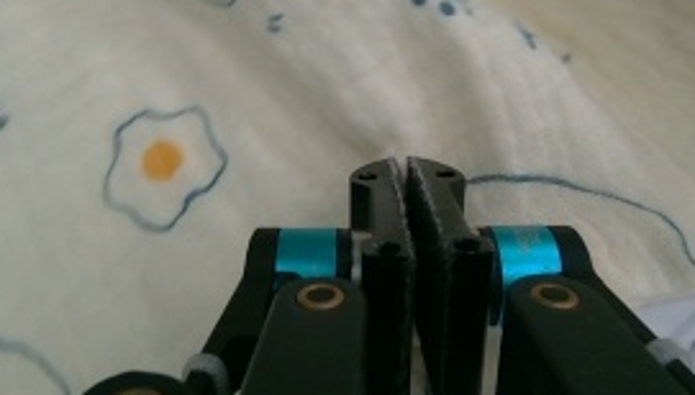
Measured from the camera, is point (270, 280) farther than point (319, 70)?
(A) Yes
(B) No
Answer: B
Let me know the depth of point (603, 175).
(A) 0.097 m
(B) 0.049 m
Answer: A
If you stretched a string from point (319, 70) straight to point (603, 175), how long would it be?
(A) 0.035 m
(B) 0.060 m
Answer: B
please estimate depth for point (665, 175)
(A) 0.097 m
(B) 0.053 m
Answer: A
Estimate the camera's range to point (198, 250).
(A) 0.431 m
(B) 0.264 m
(C) 0.099 m
(D) 0.162 m
Answer: C
